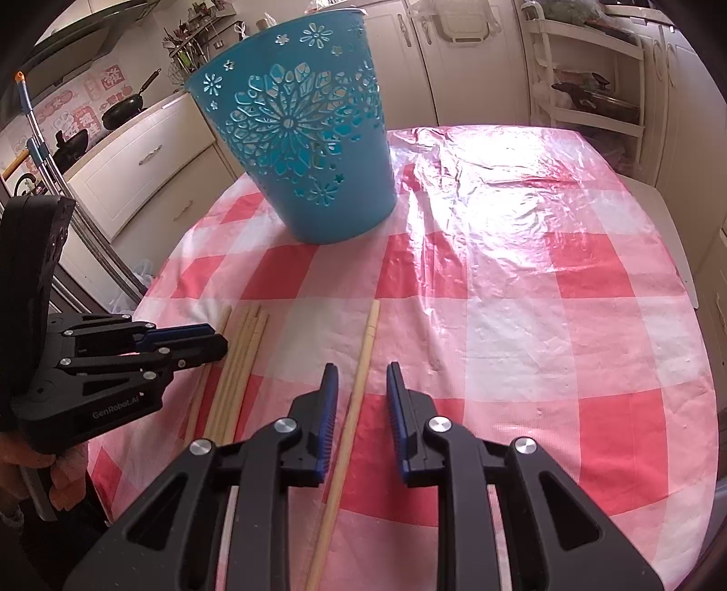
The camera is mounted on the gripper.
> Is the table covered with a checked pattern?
Yes, the table has a red and white checked covering.
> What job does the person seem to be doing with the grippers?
They seem to be picking up thin wooden sticks from the table, perhaps to gather them or put them in the container.
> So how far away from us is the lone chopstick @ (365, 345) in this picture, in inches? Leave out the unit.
5.8
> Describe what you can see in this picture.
Two black grippers, one with a hand visible beside it, are held over a kitchen table where several thin wooden sticks lie near a blue container with flower-shaped cutouts.
